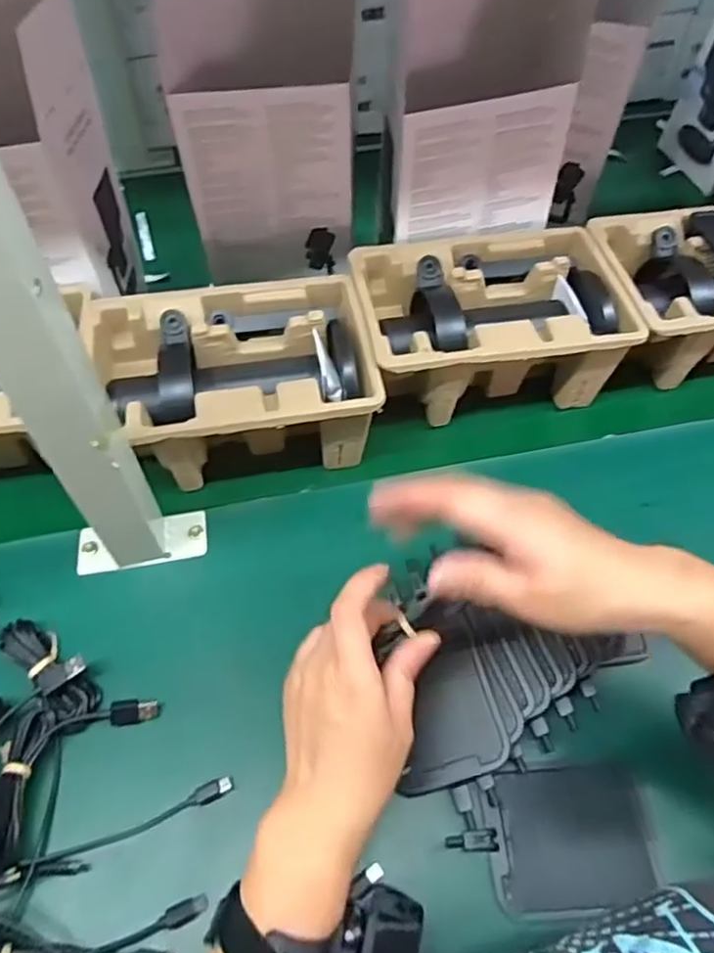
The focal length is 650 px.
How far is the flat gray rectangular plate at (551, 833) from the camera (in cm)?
40.2
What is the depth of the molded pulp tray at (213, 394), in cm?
54.9
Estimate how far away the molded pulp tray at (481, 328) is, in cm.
59.3
